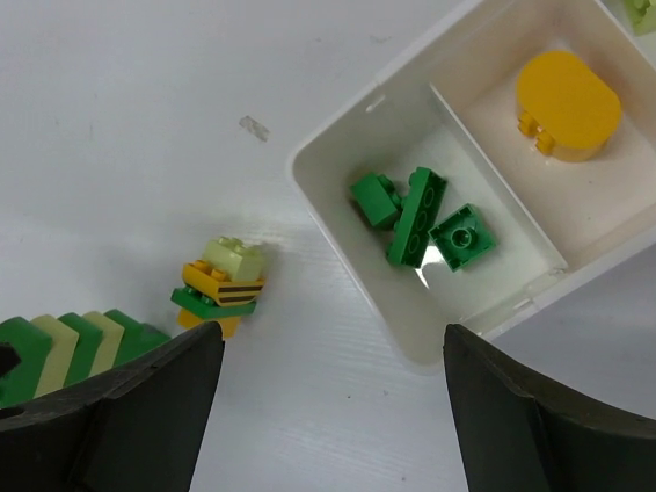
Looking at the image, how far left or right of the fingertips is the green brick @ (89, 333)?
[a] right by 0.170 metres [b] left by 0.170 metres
[b] left by 0.170 metres
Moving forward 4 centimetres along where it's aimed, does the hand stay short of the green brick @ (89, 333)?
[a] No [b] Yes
[b] Yes
